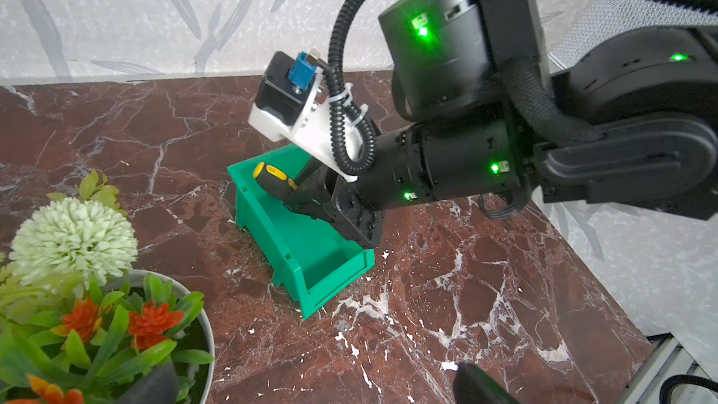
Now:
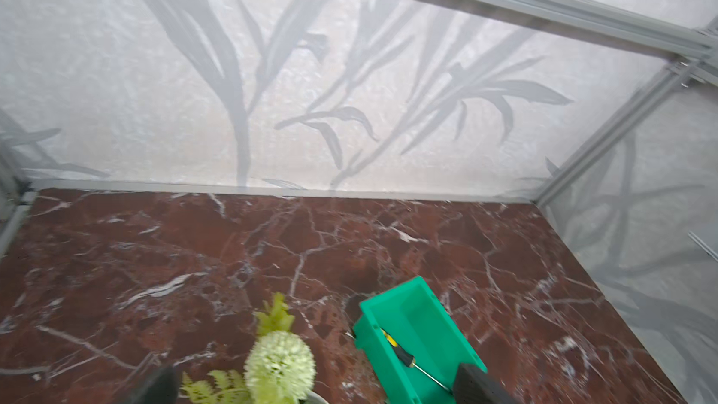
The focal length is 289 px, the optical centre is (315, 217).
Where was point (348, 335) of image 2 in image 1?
[230, 222]
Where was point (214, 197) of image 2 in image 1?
[14, 90]
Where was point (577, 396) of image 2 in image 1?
[463, 229]
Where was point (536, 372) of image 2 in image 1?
[428, 218]
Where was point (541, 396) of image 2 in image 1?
[432, 236]
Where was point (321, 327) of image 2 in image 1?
[195, 220]
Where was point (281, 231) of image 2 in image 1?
[129, 122]
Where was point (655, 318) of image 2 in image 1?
hidden
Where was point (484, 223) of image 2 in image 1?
[376, 90]
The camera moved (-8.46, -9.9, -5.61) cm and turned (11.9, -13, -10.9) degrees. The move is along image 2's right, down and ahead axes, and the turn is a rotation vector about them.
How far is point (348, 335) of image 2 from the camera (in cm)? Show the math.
Match in image 1: (230, 222)
Lens distortion: small, but non-square pixels can throw off triangulation
Estimated depth ≈ 45.6 cm
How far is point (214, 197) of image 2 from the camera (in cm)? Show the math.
Match in image 1: (14, 90)
Lens distortion: small, but non-square pixels can throw off triangulation
Estimated depth ≈ 56.2 cm
